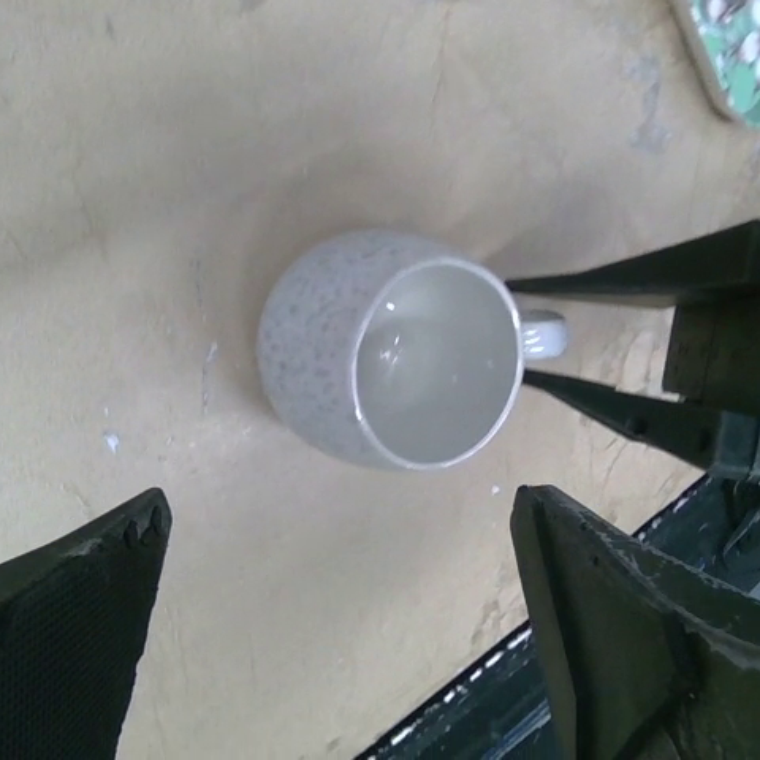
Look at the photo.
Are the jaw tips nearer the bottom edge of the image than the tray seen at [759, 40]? Yes.
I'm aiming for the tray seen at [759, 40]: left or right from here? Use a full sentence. The side of the gripper that the tray is on is the right.
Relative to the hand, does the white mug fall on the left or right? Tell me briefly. The white mug lies to the gripper's right.
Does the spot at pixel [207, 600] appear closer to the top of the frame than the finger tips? No.
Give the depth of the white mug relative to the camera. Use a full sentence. The distance from the camera to the white mug comes out to 30 cm.
